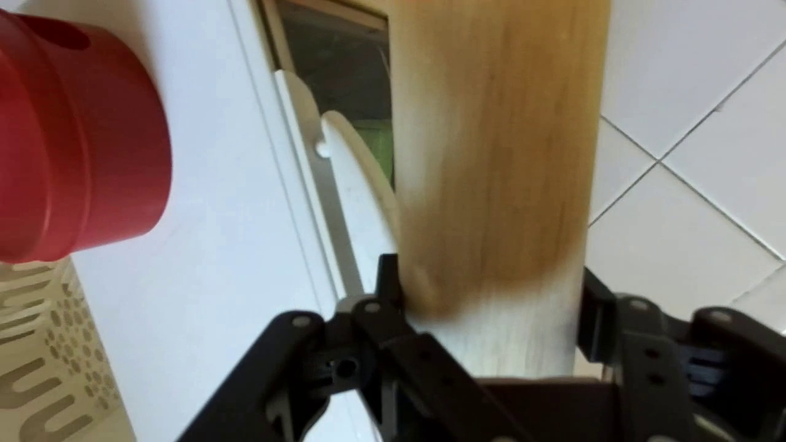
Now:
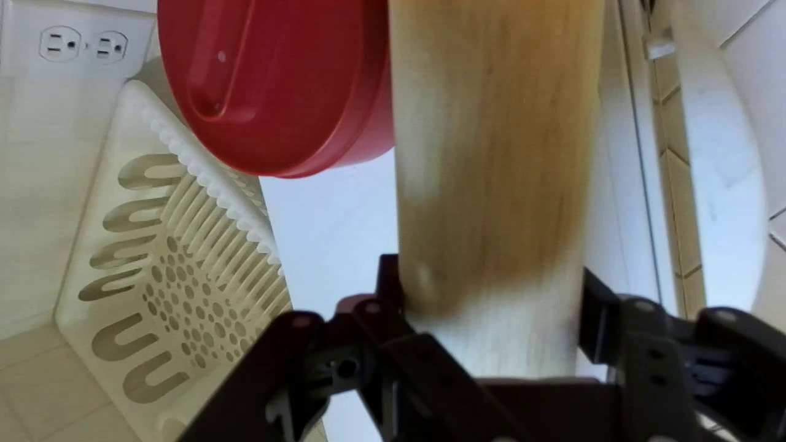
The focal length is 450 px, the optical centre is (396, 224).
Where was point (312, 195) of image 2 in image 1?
[109, 263]
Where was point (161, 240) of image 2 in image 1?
[55, 285]
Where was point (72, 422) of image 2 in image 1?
out of view
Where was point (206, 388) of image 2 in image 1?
[109, 430]
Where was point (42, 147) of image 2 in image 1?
out of view
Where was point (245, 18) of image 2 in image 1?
out of view
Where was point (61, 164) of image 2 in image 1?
out of view
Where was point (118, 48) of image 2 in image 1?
out of view
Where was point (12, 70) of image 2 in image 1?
out of view
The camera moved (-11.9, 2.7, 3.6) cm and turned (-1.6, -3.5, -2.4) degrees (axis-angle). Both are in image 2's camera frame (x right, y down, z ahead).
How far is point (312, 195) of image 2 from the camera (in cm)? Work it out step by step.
Match in image 1: (109, 263)
Lens distortion: small
Corrected for the turn = (109, 263) rotated by (1.6, 3.5, 2.4) degrees = (146, 238)
Shift in x = 146 - 312 = -166 px
Pixels from centre = 146 - 396 = -250 px
Depth = (focal length * move right - pixels from centre * move ahead) / shift = (450 * (-11.9) - (-250) * 3.6) / (-166) = (-5355 - (-900)) / (-166) = -4455 / (-166) = 26.8 cm
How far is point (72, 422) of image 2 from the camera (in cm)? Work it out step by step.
Match in image 1: out of view, so can't triangulate
Estimated depth: about 62.8 cm
